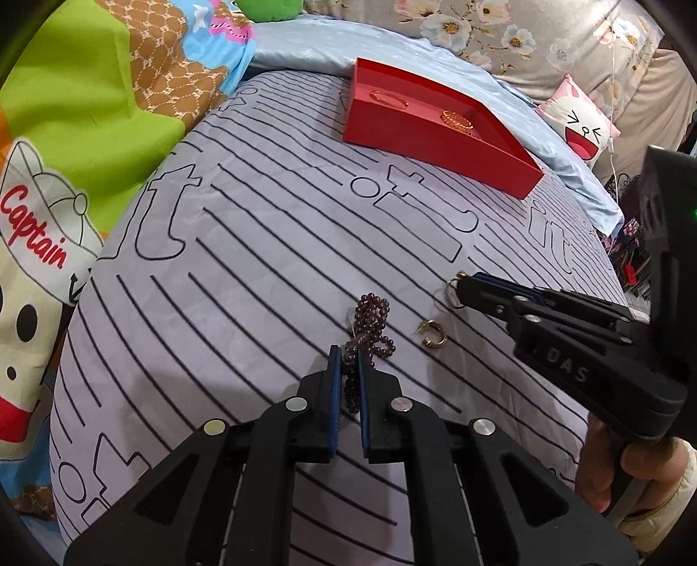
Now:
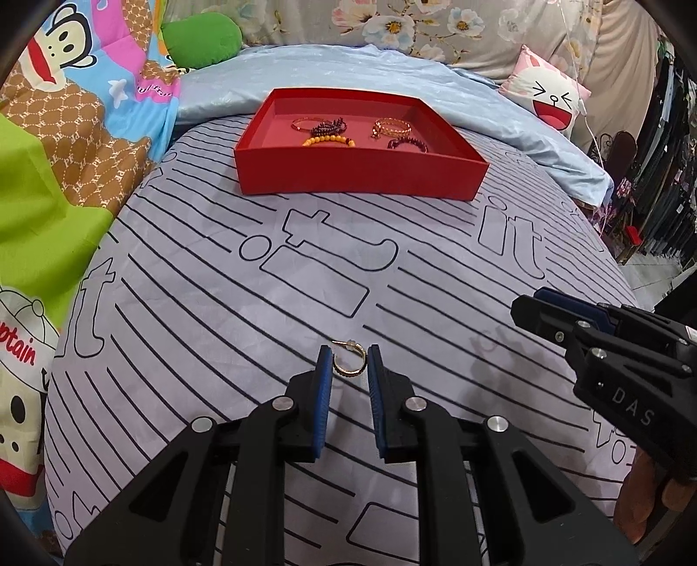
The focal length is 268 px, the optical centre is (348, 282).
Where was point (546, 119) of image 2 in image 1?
[573, 147]
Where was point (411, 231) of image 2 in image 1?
[484, 210]
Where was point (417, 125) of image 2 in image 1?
[476, 125]
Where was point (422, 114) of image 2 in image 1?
[482, 116]
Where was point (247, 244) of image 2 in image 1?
[357, 182]
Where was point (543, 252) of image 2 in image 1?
[570, 255]
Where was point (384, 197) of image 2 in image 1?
[462, 178]
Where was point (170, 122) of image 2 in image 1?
[246, 61]
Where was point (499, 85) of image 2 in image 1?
[536, 105]
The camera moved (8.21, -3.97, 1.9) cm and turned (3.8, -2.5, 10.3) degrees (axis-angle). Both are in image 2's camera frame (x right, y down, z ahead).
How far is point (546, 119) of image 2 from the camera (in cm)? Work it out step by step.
Same point in image 1: (573, 147)
Lens distortion: too large to triangulate
Estimated depth ≈ 73.2 cm
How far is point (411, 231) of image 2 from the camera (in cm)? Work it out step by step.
Same point in image 1: (484, 210)
Lens distortion: too large to triangulate
Estimated depth ≈ 22.2 cm
